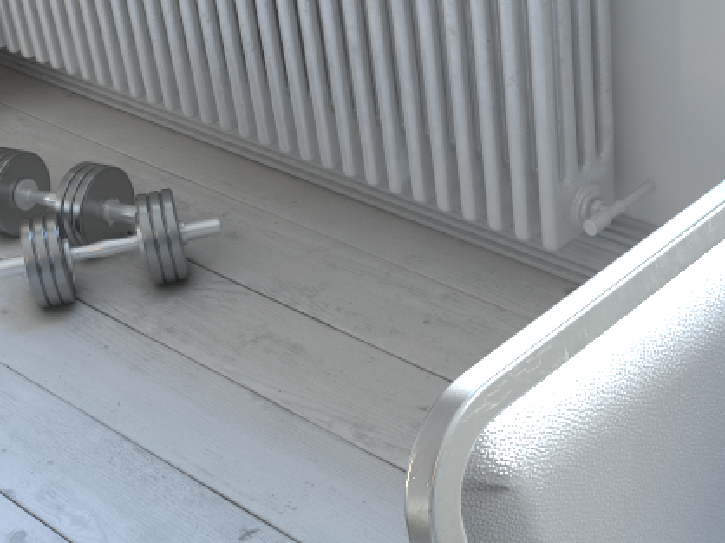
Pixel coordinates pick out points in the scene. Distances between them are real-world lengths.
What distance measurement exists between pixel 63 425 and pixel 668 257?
139cm

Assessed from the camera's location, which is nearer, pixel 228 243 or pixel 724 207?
pixel 724 207

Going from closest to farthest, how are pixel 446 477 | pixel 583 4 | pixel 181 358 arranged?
1. pixel 446 477
2. pixel 583 4
3. pixel 181 358

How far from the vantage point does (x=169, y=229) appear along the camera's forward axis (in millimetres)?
2073

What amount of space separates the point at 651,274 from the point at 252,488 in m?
1.20

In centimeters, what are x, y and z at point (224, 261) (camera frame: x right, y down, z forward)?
(-20, -1, 218)

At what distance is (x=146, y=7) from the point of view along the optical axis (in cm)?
227

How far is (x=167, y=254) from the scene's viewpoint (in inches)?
81.8

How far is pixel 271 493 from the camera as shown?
1738mm

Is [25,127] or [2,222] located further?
[25,127]

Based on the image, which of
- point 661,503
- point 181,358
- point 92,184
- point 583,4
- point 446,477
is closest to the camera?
point 446,477

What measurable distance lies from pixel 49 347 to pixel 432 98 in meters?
0.61

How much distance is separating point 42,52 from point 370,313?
0.88 metres

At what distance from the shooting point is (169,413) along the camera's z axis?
1.89 meters

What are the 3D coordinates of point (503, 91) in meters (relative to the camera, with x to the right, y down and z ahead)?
(0.17, -0.22, 1.88)

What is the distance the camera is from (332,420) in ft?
6.03

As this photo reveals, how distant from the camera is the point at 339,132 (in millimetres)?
2087

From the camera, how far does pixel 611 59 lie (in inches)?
74.1

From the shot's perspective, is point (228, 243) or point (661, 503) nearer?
point (661, 503)

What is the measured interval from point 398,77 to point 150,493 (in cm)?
63

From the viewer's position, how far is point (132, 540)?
169 centimetres

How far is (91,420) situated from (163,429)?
3.9 inches

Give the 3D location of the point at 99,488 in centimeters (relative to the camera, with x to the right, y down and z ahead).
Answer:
(-31, 25, 178)
